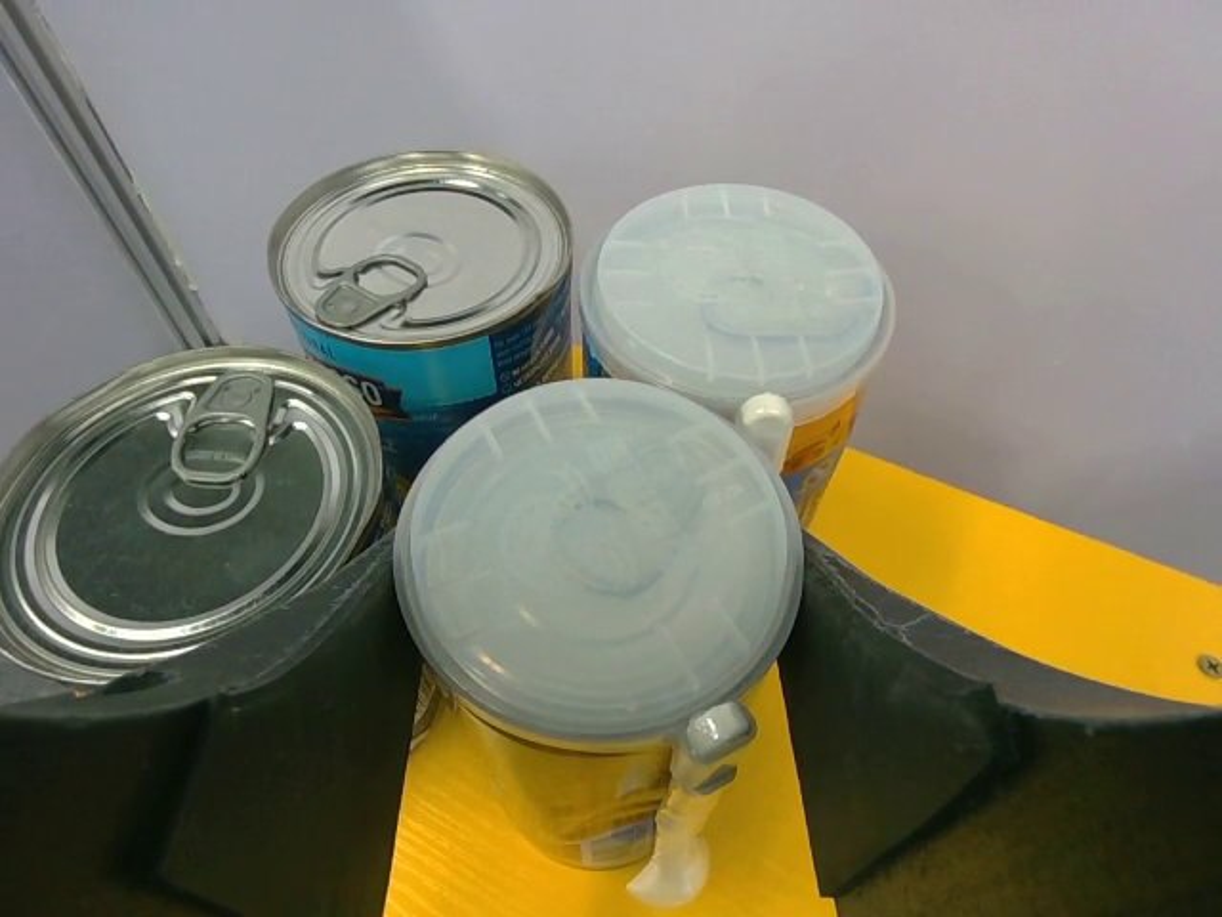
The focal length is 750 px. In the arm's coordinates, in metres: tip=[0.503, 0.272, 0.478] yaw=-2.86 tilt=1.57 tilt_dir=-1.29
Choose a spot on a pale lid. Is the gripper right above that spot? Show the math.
Pale lid: at (600, 545)
Going straight down, the gripper lands at: (601, 544)
Gap right in the picture ≈ -0.001 m
Gap up in the picture ≈ -0.018 m
Picture right, in the arm's axes = (cos(yaw), sin(yaw)) = (cos(-2.86), sin(-2.86)) = (-0.961, -0.278)
Picture up, in the arm's axes = (-sin(yaw), cos(yaw)) = (0.278, -0.961)
Move = gap right × picture right + gap up × picture up = -0.001 × (-0.961, -0.278) + (-0.018) × (0.278, -0.961) = (-0.004, 0.018) m
Goal = tip + move = (0.503, 0.272) + (-0.004, 0.018) = (0.499, 0.290) m
Length of the move = √((-0.004)² + 0.018²) = 0.018 m
Lined up (within 0.02 m)? 0.018 < 0.02, so yes
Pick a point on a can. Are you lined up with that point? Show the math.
Can: at (728, 295)
Going straight down, the gripper lands at: (601, 544)
Gap right in the picture ≈ 0.025 m
Gap up in the picture ≈ 0.041 m
Picture right, in the arm's axes = (cos(yaw), sin(yaw)) = (cos(-2.86), sin(-2.86)) = (-0.961, -0.278)
Picture up, in the arm's axes = (-sin(yaw), cos(yaw)) = (0.278, -0.961)
Move = gap right × picture right + gap up × picture up = 0.025 × (-0.961, -0.278) + 0.041 × (0.278, -0.961) = (-0.013, -0.046) m
Goal = tip + move = (0.503, 0.272) + (-0.013, -0.046) = (0.490, 0.226) m
Length of the move = √((-0.013)² + (-0.046)²) = 0.048 m
Lined up (within 0.02 m)? 0.048 ≥ 0.02, so no
